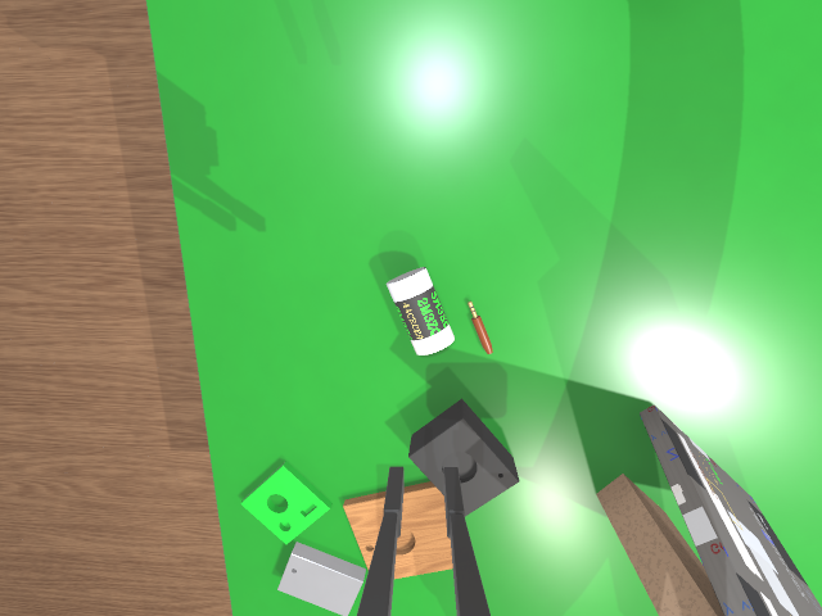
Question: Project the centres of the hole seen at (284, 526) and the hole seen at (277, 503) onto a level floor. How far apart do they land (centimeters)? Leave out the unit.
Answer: 2.5

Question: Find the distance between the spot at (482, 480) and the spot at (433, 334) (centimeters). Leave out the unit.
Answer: 12.9

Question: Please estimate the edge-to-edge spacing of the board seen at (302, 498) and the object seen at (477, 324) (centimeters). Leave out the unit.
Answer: 20.7

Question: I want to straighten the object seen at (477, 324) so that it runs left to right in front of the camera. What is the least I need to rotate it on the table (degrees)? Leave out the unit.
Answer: 67

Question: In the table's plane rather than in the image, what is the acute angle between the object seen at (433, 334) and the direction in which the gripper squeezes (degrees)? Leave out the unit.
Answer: 68

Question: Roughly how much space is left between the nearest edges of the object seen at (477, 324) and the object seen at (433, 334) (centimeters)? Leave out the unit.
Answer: 1.9

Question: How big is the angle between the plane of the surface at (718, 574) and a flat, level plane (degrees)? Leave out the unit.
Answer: 90

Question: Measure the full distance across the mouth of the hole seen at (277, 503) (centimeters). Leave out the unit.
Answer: 2.1

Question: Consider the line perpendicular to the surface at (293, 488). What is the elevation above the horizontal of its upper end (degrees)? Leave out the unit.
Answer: 89

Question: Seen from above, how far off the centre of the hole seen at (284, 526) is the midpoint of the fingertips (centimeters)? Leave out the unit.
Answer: 24.0

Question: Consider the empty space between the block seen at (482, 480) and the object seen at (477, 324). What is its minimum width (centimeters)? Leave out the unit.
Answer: 4.7

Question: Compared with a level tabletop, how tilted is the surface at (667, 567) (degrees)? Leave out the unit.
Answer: 90

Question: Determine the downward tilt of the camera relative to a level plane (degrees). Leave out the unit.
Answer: 75

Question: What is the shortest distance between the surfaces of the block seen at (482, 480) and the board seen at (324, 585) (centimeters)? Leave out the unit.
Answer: 13.2

